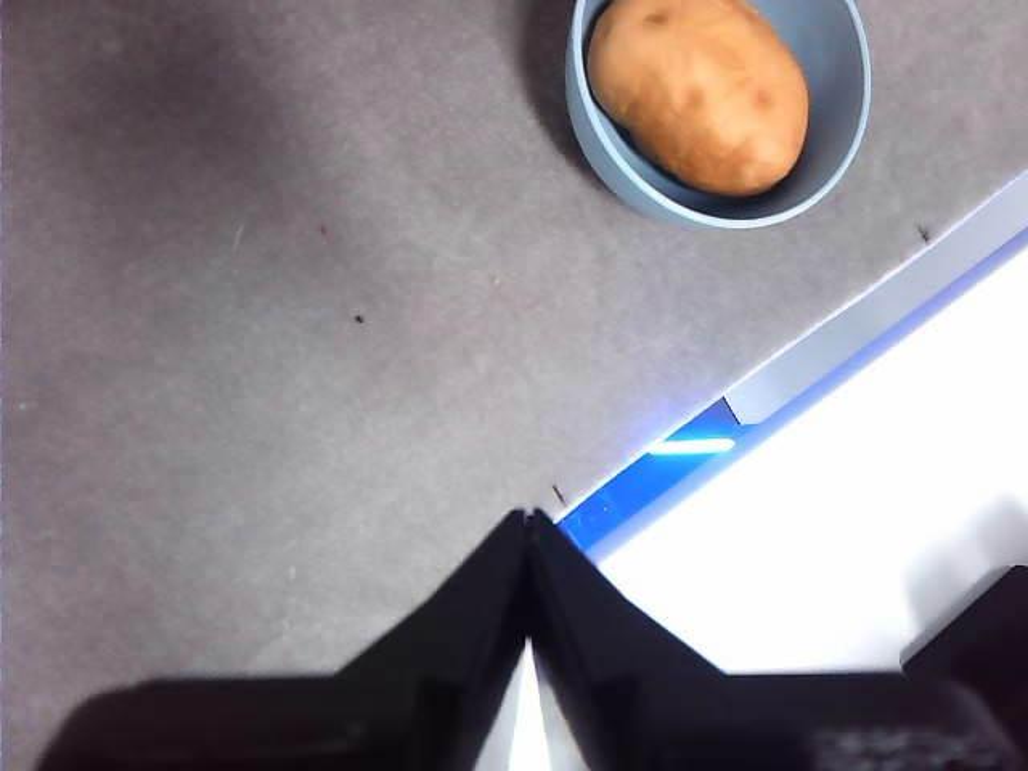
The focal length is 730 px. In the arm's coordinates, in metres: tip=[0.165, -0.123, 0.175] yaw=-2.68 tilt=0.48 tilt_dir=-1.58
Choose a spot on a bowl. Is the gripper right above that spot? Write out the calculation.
Bowl: pixel (823, 31)
Where the gripper would land: (431, 488)
Gap right in the image ≈ 0.150 m
Gap up in the image ≈ 0.180 m
Image right, in the arm's axes = (cos(yaw), sin(yaw)) = (cos(-2.68), sin(-2.68)) = (-0.895, -0.445)
Image up, in the arm's axes = (-sin(yaw), cos(yaw)) = (0.445, -0.895)
Move = gap right · image right + gap up · image up = 0.150 · (-0.895, -0.445) + 0.180 · (0.445, -0.895) = (-0.054, -0.228) m
Goal = tip + move = (0.165, -0.123) + (-0.054, -0.228) = (0.111, -0.351) m
Length of the move = √((-0.054)² + (-0.228)²) = 0.234 m
Lined up (within 0.02 m)? 0.234 ≥ 0.02, so no
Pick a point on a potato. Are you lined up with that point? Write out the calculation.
Potato: pixel (697, 76)
Where the gripper would land: (431, 488)
Gap right in the image ≈ 0.090 m
Gap up in the image ≈ 0.150 m
Image right, in the arm's axes = (cos(yaw), sin(yaw)) = (cos(-2.68), sin(-2.68)) = (-0.895, -0.445)
Image up, in the arm's axes = (-sin(yaw), cos(yaw)) = (0.445, -0.895)
Move = gap right · image right + gap up · image up = 0.090 · (-0.895, -0.445) + 0.150 · (0.445, -0.895) = (-0.014, -0.174) m
Goal = tip + move = (0.165, -0.123) + (-0.014, -0.174) = (0.151, -0.297) m
Length of the move = √((-0.014)² + (-0.174)²) = 0.175 m
Lined up (within 0.02 m)? 0.175 ≥ 0.02, so no
